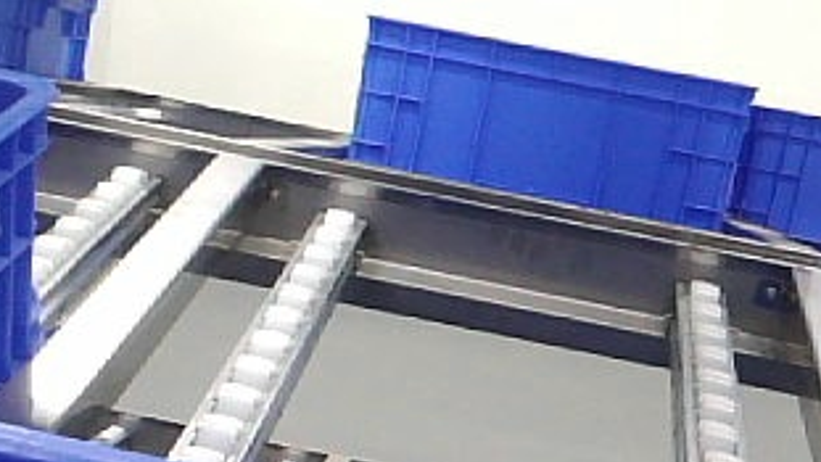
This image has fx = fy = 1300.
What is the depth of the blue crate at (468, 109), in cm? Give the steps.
True size ≈ 41.6 cm
Edges: (362, 89), (738, 160)
Size in the image = √((738 − 362)² + (160 − 89)²) = 383 px
Depth = focal length × true size ÷ size in the image = 1300 × 41.6 ÷ 383 = 141.2 cm
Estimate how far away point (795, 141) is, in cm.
173.4
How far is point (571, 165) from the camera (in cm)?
142.0
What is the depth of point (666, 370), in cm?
107.0
